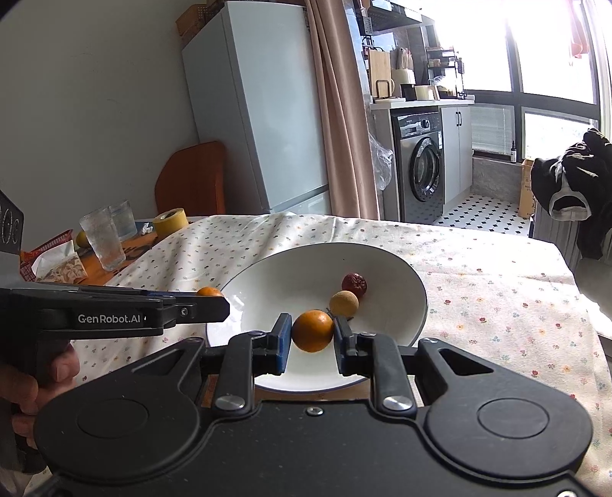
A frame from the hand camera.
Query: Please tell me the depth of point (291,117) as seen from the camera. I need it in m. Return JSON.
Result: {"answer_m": 1.045}
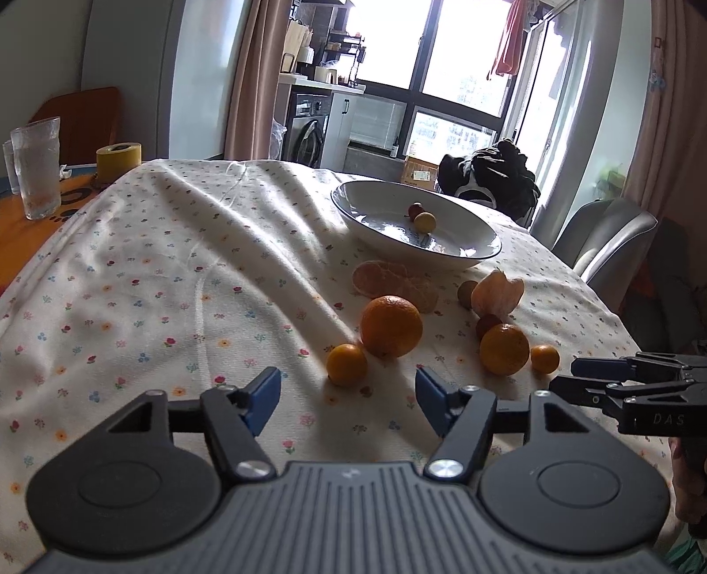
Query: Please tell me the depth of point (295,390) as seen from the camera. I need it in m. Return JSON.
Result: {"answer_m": 0.185}
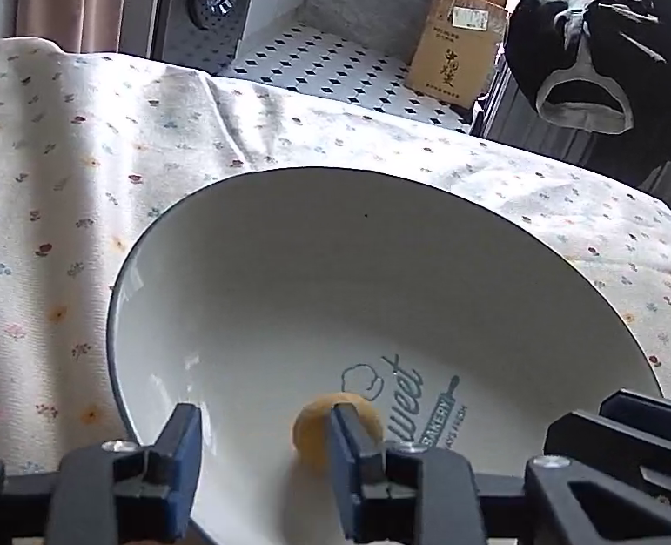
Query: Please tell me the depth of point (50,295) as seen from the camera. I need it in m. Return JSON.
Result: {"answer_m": 0.229}
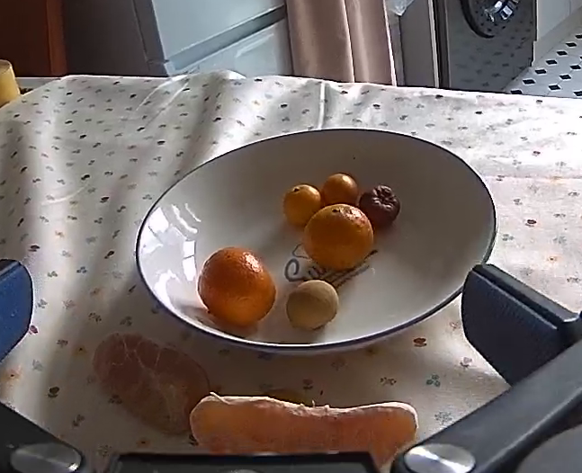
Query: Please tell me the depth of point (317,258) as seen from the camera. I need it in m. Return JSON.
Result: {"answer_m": 0.389}
